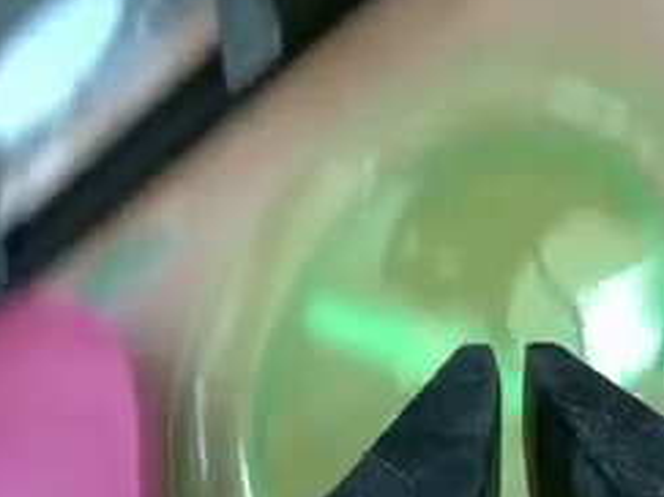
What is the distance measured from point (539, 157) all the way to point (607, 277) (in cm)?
4.6

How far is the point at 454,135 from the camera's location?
0.846 feet

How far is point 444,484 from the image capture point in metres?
0.069

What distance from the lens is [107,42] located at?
1543mm

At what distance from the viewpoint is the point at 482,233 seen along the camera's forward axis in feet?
0.761

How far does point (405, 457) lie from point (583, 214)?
0.151 metres

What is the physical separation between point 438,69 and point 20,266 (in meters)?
0.534

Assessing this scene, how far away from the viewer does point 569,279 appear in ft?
0.672

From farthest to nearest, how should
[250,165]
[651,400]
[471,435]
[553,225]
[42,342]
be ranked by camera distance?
[250,165]
[42,342]
[553,225]
[651,400]
[471,435]

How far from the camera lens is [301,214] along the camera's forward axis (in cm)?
28.8

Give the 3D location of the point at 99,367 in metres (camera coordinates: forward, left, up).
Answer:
(0.298, 0.074, -0.039)

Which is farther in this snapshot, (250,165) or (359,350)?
(250,165)

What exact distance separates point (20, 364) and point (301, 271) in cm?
12.4

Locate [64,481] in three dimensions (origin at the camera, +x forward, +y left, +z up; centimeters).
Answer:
(30.0, 8.6, -7.6)

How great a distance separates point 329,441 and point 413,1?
40.0 cm

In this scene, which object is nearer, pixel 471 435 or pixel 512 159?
pixel 471 435

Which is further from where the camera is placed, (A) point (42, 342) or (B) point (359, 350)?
(A) point (42, 342)

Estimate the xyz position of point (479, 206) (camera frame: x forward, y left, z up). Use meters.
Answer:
(0.237, -0.040, 0.012)

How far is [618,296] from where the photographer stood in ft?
0.632

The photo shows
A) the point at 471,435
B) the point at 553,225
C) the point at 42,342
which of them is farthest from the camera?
the point at 42,342

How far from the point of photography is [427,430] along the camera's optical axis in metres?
0.079

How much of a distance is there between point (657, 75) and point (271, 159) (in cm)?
39.3

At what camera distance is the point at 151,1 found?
1.538 metres
